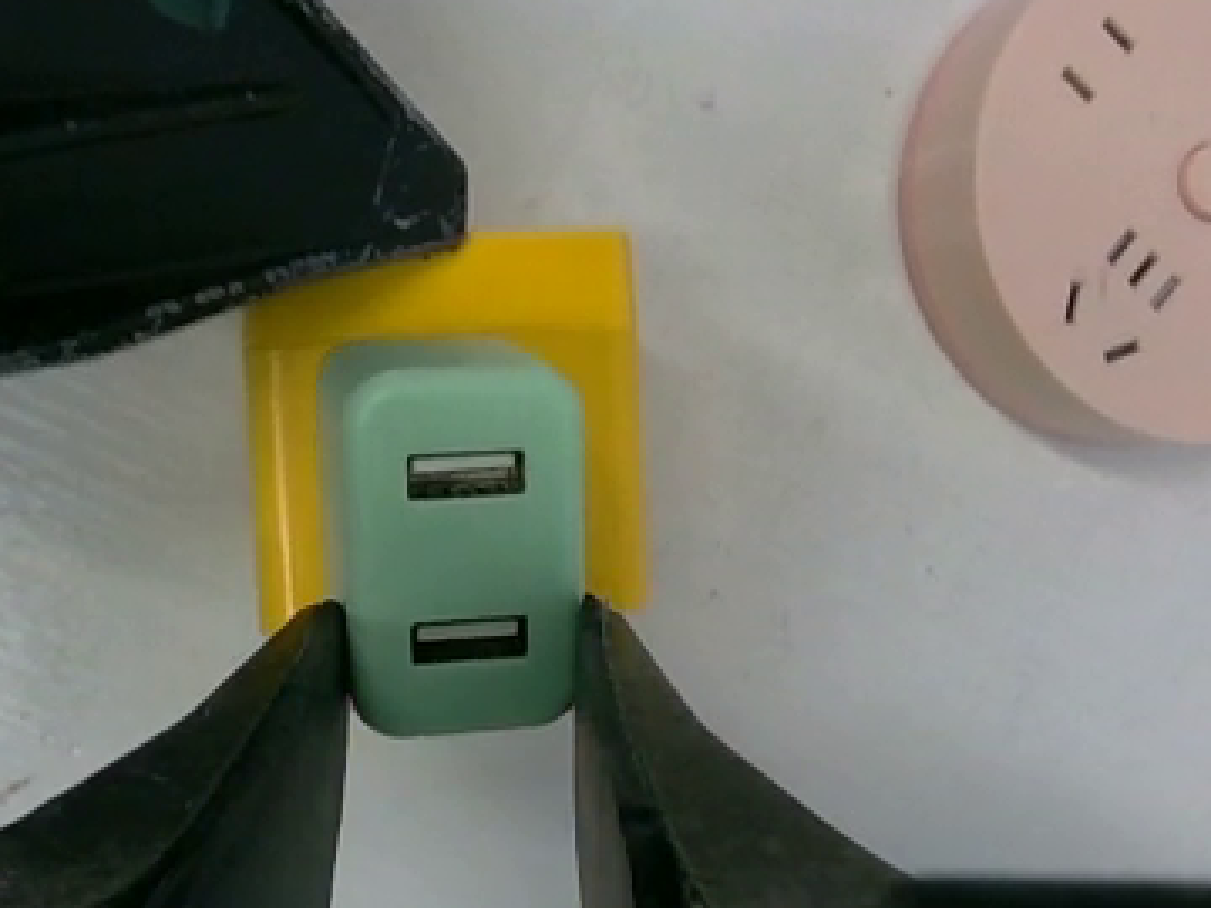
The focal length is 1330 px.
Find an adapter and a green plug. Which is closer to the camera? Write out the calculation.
Adapter: pixel (1168, 200), depth ≈ 24.7 cm
Green plug: pixel (452, 438), depth ≈ 14.2 cm
Compare the depths: 14.2 < 24.7
Closer: green plug
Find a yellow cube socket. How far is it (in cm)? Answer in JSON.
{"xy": [549, 294], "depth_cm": 19.4}
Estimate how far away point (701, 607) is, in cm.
26.5
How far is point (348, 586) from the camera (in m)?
0.14
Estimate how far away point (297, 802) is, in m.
0.10
